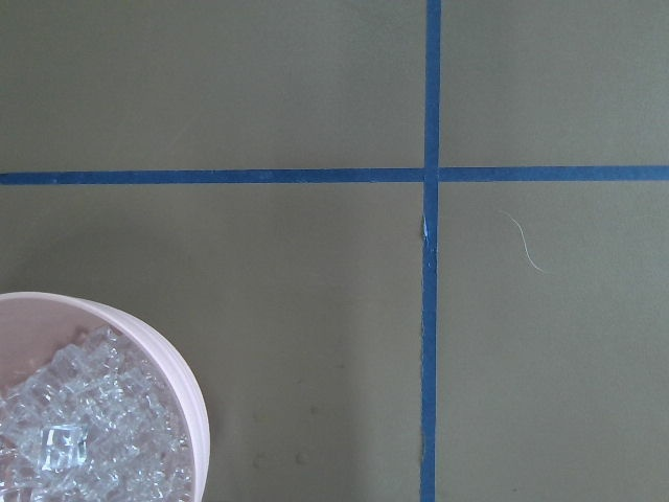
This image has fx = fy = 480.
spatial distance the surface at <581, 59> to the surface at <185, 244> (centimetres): 31.5
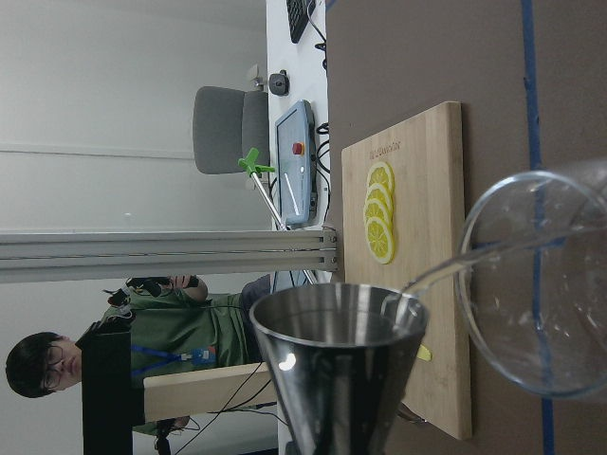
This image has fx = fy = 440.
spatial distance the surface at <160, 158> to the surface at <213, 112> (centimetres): 48.0
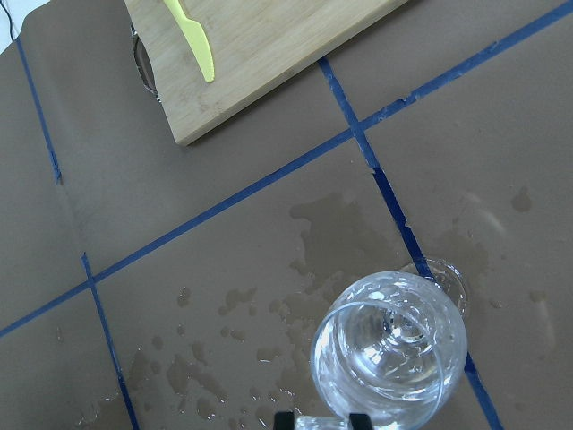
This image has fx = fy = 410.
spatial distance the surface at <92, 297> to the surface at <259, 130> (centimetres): 32.1
